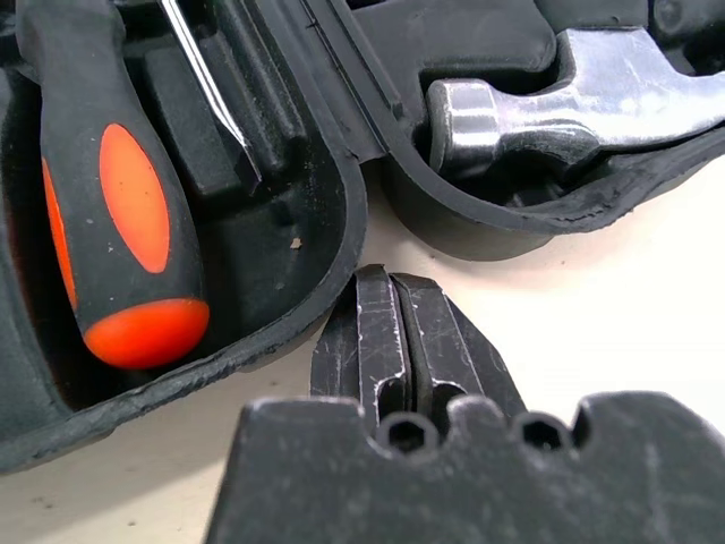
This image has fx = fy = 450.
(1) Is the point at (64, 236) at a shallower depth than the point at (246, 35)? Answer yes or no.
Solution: yes
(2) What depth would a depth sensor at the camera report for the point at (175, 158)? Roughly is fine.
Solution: 0.11 m from the camera.
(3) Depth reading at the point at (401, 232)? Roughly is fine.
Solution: The camera is 0.13 m from the point at (401, 232).
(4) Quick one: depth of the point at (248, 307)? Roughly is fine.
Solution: The depth is 0.11 m.
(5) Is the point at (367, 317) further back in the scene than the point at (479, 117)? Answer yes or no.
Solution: no
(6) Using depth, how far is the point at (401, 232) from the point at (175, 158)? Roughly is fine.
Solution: It comes to 0.06 m.
